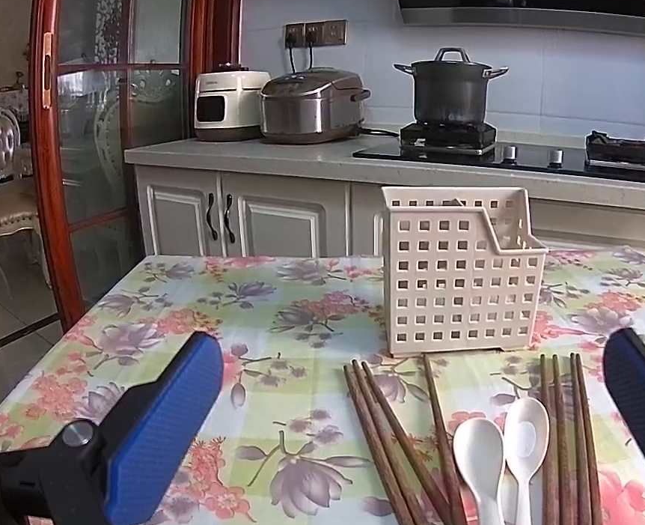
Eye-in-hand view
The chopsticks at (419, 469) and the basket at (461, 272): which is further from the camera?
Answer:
the basket
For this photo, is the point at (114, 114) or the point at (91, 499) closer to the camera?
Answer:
the point at (91, 499)
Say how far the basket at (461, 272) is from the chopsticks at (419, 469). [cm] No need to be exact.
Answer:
18 cm
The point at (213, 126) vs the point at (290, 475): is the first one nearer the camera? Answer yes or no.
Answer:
no
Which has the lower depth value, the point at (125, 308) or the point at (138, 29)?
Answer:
the point at (125, 308)
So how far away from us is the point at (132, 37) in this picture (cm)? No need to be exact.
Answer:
141 cm
